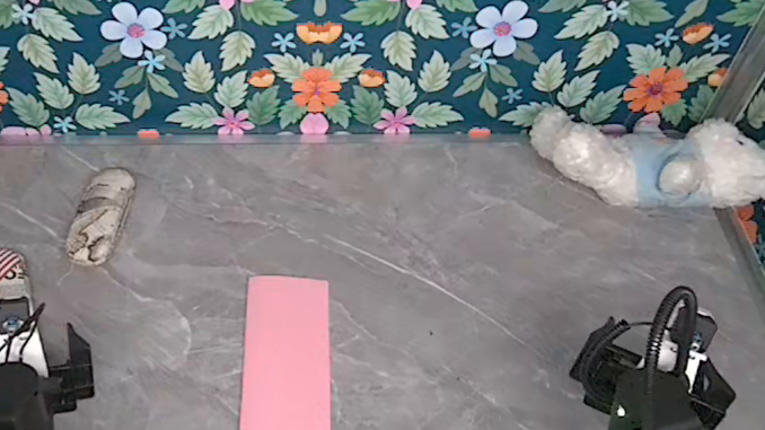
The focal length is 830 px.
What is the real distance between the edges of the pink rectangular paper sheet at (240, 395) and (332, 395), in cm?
10.8
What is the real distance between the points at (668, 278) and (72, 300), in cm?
77.6
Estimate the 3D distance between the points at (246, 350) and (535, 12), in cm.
58.7
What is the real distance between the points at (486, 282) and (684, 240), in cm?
28.1
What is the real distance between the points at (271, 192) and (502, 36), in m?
0.383
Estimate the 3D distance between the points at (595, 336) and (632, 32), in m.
0.521
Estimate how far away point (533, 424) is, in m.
0.943
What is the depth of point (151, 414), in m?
0.956
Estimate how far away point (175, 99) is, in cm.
120.9
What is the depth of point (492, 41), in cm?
113.7
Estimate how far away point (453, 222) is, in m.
1.133
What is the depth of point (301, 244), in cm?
111.2
